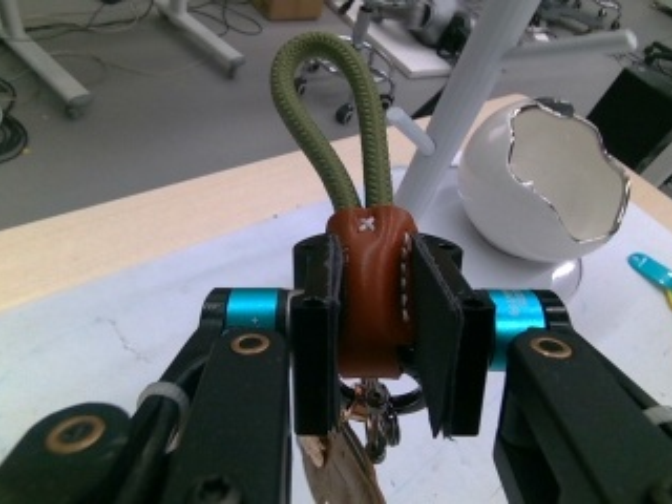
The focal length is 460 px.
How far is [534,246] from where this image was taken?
347mm

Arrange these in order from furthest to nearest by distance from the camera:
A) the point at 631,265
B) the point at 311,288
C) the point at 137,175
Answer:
the point at 137,175, the point at 631,265, the point at 311,288

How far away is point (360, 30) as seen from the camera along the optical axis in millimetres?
1890

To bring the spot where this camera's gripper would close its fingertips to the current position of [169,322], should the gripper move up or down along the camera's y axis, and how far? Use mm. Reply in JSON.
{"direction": "down", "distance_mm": 36}

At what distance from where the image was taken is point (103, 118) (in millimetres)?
1349

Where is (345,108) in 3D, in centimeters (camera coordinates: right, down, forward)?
(3.5, -53.7, 170.2)

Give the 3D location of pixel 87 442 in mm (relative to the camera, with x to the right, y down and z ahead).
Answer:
(-29, 22, 52)

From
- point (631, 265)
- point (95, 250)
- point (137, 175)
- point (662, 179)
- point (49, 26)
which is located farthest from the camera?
point (662, 179)

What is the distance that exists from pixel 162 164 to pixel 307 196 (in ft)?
3.340

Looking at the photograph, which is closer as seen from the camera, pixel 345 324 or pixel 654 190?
pixel 345 324

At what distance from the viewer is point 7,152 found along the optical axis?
1163 millimetres

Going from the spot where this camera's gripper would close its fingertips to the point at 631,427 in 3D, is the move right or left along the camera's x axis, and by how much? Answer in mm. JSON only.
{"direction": "right", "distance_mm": 27}

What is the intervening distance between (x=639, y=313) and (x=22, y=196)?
125.9 cm

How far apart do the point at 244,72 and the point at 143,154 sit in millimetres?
614

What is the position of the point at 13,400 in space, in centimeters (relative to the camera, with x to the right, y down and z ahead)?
(-16.7, 7.7, 23.1)

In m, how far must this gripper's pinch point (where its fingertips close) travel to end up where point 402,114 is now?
0.104

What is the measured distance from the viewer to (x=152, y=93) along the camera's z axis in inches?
58.48

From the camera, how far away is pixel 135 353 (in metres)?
0.264

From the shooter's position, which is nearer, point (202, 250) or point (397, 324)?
point (397, 324)

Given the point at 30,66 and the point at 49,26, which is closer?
the point at 30,66

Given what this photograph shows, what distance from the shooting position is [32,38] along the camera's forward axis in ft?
4.917

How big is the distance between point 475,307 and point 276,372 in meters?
0.035

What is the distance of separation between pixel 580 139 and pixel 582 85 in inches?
92.89

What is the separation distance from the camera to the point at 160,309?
0.937 ft

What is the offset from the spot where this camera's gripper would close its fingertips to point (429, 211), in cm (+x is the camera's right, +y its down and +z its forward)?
(7.3, -4.3, 28.5)

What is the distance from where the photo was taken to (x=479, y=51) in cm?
19.8

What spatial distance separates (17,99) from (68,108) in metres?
0.160
